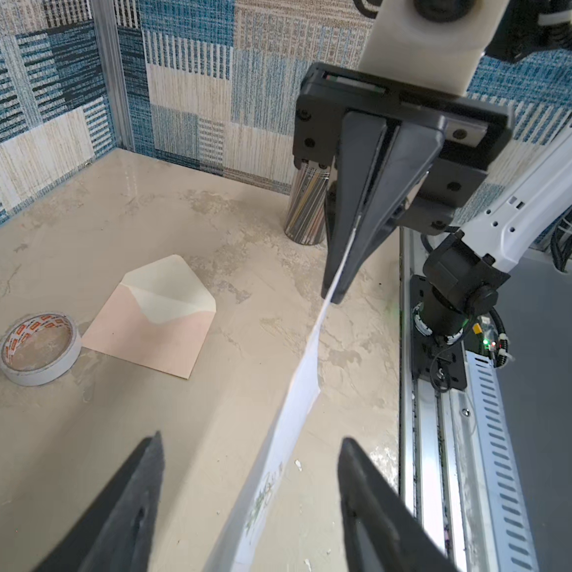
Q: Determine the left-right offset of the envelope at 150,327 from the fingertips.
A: left 0.137 m
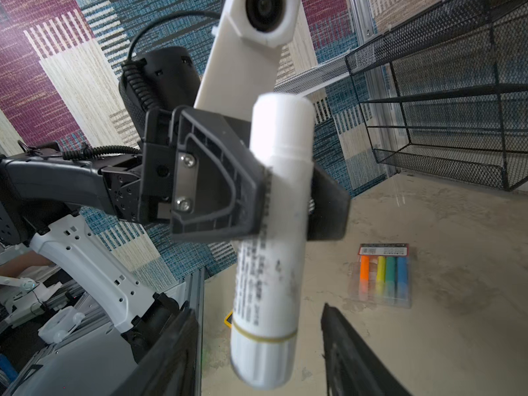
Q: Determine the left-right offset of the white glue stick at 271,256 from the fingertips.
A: right 0.005 m
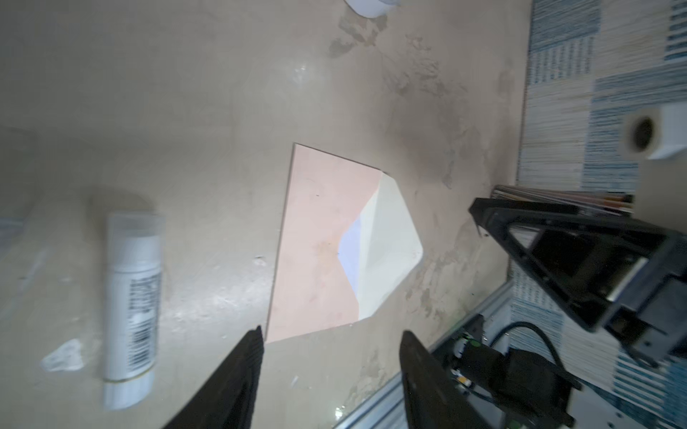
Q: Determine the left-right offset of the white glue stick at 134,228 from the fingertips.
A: left 0.110 m
